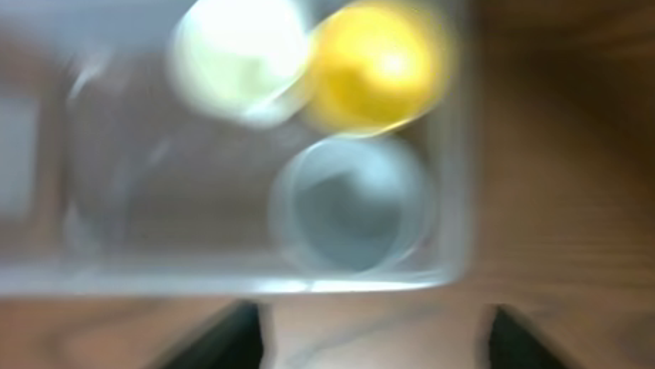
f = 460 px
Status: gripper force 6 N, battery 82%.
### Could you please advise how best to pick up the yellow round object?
Gently, by its rim.

### The container seen at (3, 143) is how far from the camera?
about 15.7 inches

### The container seen at (3, 143) is how far from the spot at (12, 331)?
about 5.9 inches

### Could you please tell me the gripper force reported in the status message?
6 N

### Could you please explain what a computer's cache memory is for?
It keeps frequently used data close to the processor so that it can be accessed faster.

### Estimate how far from the lens the spot at (368, 359) is.
about 13.0 inches

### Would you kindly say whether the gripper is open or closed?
It is open.

### Is the spot at (490, 118) more distant from the camera than 6 inches?
yes

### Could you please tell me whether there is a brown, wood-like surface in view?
Yes, there is.

